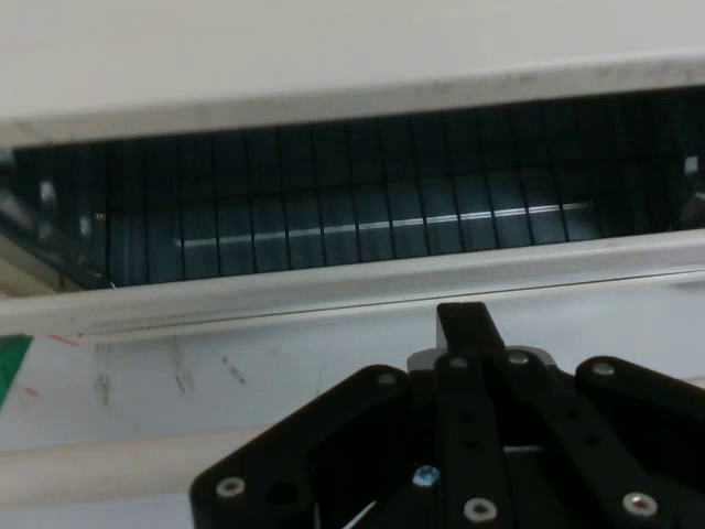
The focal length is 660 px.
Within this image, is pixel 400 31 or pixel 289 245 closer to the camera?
pixel 400 31

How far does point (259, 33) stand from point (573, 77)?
3.61 inches

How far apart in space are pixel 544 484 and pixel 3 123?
168 mm

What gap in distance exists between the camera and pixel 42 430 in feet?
1.579

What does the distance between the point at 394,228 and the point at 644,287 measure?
0.646 ft

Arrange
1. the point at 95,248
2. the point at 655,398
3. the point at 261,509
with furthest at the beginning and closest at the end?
the point at 95,248 > the point at 655,398 > the point at 261,509

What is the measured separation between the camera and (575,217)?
495 millimetres

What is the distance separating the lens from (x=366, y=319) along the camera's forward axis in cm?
50.6

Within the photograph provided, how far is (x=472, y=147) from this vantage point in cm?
51.8

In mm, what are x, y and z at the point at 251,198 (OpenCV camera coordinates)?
(-77, -49, 504)

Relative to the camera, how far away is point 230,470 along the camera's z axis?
0.371 feet

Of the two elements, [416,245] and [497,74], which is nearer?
[497,74]

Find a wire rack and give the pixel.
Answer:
(364, 227)

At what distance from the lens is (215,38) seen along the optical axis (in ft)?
0.626

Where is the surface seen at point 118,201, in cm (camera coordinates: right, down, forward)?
(-16.8, -4.5, 48.1)

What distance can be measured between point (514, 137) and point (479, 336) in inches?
15.11

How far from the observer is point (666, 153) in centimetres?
45.4

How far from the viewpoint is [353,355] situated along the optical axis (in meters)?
0.497
